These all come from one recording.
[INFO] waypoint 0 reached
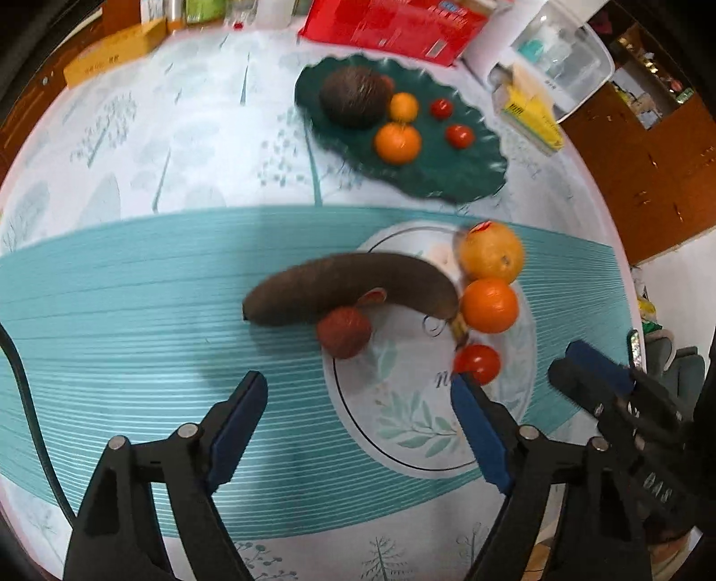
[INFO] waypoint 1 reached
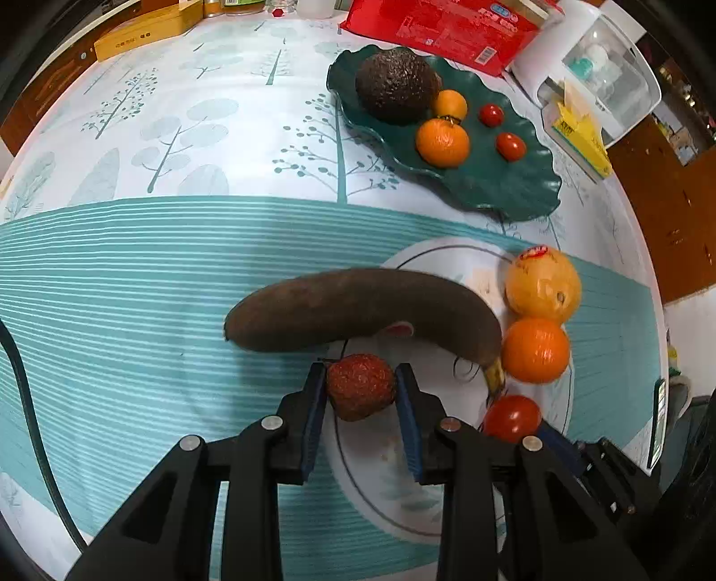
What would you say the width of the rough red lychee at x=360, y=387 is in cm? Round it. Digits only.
3
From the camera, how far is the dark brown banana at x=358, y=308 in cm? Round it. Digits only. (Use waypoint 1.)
11
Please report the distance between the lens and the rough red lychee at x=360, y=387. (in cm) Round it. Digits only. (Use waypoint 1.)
10
